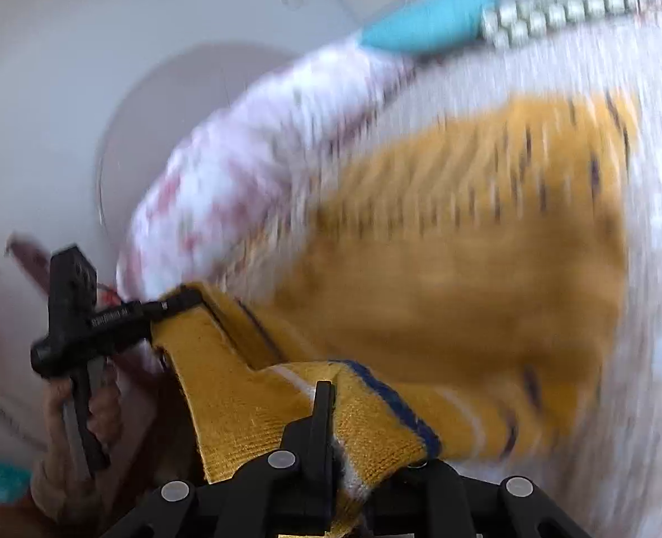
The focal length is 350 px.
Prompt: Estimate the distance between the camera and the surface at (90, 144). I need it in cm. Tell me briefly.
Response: 113.8 cm from the camera.

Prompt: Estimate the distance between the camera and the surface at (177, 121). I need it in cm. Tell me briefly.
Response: 137.4 cm from the camera.

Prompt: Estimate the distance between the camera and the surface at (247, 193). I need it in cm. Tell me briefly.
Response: 72.0 cm from the camera.

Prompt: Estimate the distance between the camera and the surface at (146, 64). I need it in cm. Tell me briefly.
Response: 124.1 cm from the camera.

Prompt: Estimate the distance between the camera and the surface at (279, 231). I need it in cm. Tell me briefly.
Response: 63.1 cm from the camera.

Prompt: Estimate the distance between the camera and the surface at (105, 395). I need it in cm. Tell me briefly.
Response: 23.8 cm from the camera.

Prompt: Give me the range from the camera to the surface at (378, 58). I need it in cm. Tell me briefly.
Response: Maybe 81.3 cm.

